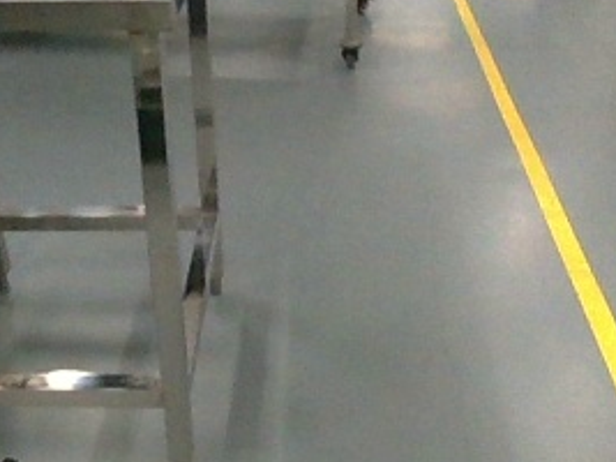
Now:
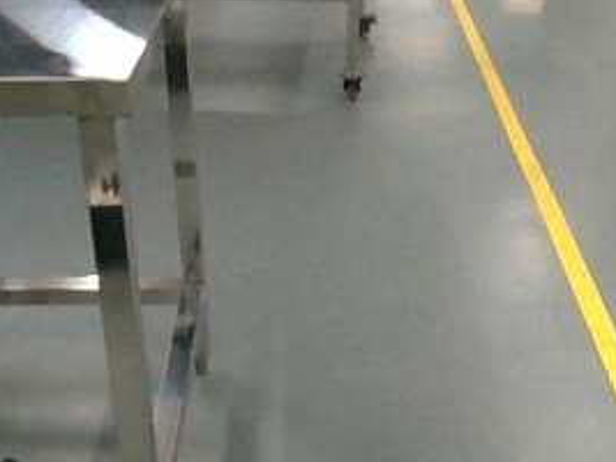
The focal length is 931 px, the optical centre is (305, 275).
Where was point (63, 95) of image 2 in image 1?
[116, 11]
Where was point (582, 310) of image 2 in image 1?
[557, 245]
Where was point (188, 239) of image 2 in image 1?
[206, 175]
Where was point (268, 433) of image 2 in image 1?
[276, 341]
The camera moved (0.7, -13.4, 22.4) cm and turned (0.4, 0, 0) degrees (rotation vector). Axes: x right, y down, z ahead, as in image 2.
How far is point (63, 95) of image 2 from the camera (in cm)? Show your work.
Same point in image 1: (116, 11)
Lens distortion: small
With the camera's turn undone = (116, 11) rotated by (-0.4, 0, 0) degrees = (116, 18)
Disparity in y = 18 - 95 = -77 px
Pixels from centre = 18 - 275 = -257 px
Depth = (focal length * move down - pixels from centre * move ahead) / disparity = (931 * (-13.4) - (-257) * 22.4) / (-77) = (-12475.4 - (-5756.8)) / (-77) = -6718.6 / (-77) = 87.3 cm
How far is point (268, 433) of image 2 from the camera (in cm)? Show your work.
Same point in image 1: (276, 341)
Lens distortion: small
With the camera's turn undone = (276, 341) rotated by (-0.4, 0, 0) degrees = (276, 348)
Disparity in y = 348 - 433 = -85 px
Pixels from centre = 348 - 275 = 73 px
Depth = (focal length * move down - pixels from centre * move ahead) / disparity = (931 * (-13.4) - 73 * 22.4) / (-85) = (-12475.4 - 1635.2) / (-85) = -14110.6 / (-85) = 166.0 cm
